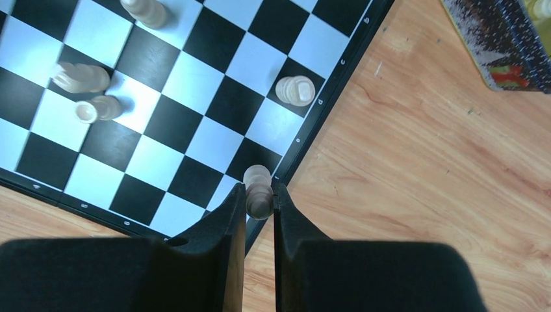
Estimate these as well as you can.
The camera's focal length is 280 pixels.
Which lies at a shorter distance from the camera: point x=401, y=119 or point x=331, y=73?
point x=331, y=73
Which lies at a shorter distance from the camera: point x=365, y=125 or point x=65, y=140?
point x=65, y=140
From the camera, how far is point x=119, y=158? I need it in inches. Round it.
8
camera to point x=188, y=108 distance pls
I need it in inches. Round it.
8
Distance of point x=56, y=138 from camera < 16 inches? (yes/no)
yes
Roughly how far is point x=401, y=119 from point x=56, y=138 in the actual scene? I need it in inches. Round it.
10
